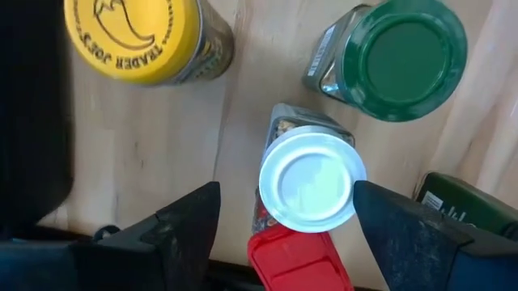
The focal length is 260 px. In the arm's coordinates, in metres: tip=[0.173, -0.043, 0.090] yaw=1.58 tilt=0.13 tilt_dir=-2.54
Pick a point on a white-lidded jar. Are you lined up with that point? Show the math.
White-lidded jar: pixel (312, 179)
Going straight down, the gripper lands at: (284, 193)
Offset right in the image ≈ 0.010 m
Offset up in the image ≈ 0.009 m
Image right, in the arm's axes = (cos(yaw), sin(yaw)) = (cos(1.58), sin(1.58)) = (-0.009, 1.000)
Image up, in the arm's axes = (-sin(yaw), cos(yaw)) = (-1.000, -0.009)
Move = offset right × image right + offset up × image up = 0.010 × (-0.009, 1.000) + 0.009 × (-1.000, -0.009) = (-0.009, 0.010) m
Target = tip + move = (0.173, -0.043) + (-0.009, 0.010) = (0.164, -0.033) m
Distance to move = √((-0.009)² + 0.010²) = 0.013 m
Lined up (within 0.02 m)? 0.013 < 0.02, so yes
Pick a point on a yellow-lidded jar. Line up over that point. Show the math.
Yellow-lidded jar: pixel (133, 36)
Going straight down, the gripper lands at: (284, 193)
Offset right in the image ≈ -0.051 m
Offset up in the image ≈ 0.059 m
Image right, in the arm's axes = (cos(yaw), sin(yaw)) = (cos(1.58), sin(1.58)) = (-0.009, 1.000)
Image up, in the arm's axes = (-sin(yaw), cos(yaw)) = (-1.000, -0.009)
Move = offset right × image right + offset up × image up = -0.051 × (-0.009, 1.000) + 0.059 × (-1.000, -0.009) = (-0.059, -0.052) m
Target = tip + move = (0.173, -0.043) + (-0.059, -0.052) = (0.114, -0.095) m
Distance to move = √((-0.059)² + (-0.052)²) = 0.079 m
Lined up before the move (within 0.02 m)? 0.079 ≥ 0.02, so no
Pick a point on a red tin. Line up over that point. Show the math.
Red tin: pixel (299, 259)
Going straight down, the gripper lands at: (284, 193)
Offset right in the image ≈ 0.009 m
Offset up in the image ≈ -0.040 m
Image right, in the arm's axes = (cos(yaw), sin(yaw)) = (cos(1.58), sin(1.58)) = (-0.009, 1.000)
Image up, in the arm's axes = (-sin(yaw), cos(yaw)) = (-1.000, -0.009)
Move = offset right × image right + offset up × image up = 0.009 × (-0.009, 1.000) + (-0.040) × (-1.000, -0.009) = (0.040, 0.009) m
Target = tip + move = (0.173, -0.043) + (0.040, 0.009) = (0.213, -0.034) m
Distance to move = √(0.040² + 0.009²) = 0.041 m
Lined up before the move (within 0.02 m)? 0.041 ≥ 0.02, so no
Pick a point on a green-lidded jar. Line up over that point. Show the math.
Green-lidded jar: pixel (402, 56)
Going straight down, the gripper lands at: (284, 193)
Offset right in the image ≈ 0.037 m
Offset up in the image ≈ 0.054 m
Image right, in the arm's axes = (cos(yaw), sin(yaw)) = (cos(1.58), sin(1.58)) = (-0.009, 1.000)
Image up, in the arm's axes = (-sin(yaw), cos(yaw)) = (-1.000, -0.009)
Move = offset right × image right + offset up × image up = 0.037 × (-0.009, 1.000) + 0.054 × (-1.000, -0.009) = (-0.054, 0.037) m
Target = tip + move = (0.173, -0.043) + (-0.054, 0.037) = (0.119, -0.006) m
Distance to move = √((-0.054)² + 0.037²) = 0.065 m
Lined up before the move (within 0.02 m)? 0.065 ≥ 0.02, so no
